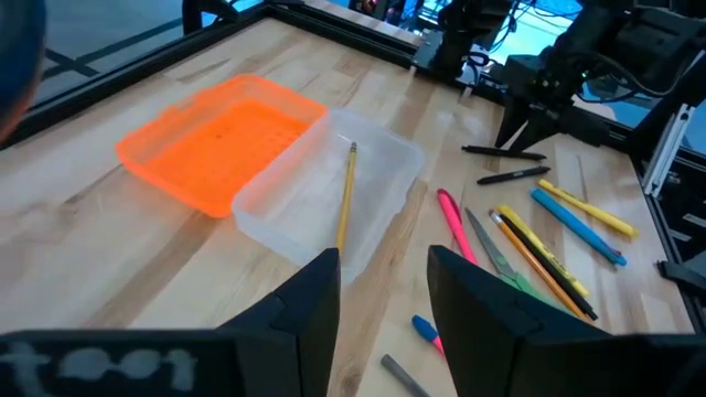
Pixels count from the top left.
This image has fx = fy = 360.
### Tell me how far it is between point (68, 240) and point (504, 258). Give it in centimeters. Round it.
Roughly 41 cm

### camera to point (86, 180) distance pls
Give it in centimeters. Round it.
Roughly 34 cm

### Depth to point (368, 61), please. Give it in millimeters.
Roughly 662 mm

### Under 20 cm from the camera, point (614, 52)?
No

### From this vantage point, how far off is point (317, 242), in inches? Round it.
Roughly 14 in

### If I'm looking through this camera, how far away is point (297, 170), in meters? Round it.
Roughly 0.40 m

